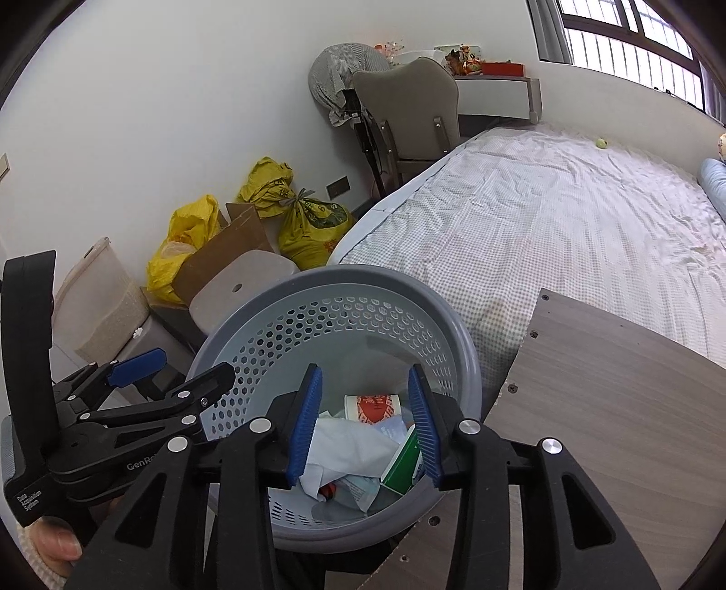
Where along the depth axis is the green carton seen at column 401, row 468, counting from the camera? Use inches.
9.9 in.

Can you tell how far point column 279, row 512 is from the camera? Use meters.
0.189 m.

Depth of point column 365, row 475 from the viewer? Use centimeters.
32.4 cm.

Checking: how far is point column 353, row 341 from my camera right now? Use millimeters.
356 mm.

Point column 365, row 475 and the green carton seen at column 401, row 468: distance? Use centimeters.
9.9 cm.

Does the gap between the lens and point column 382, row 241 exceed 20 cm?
Yes.

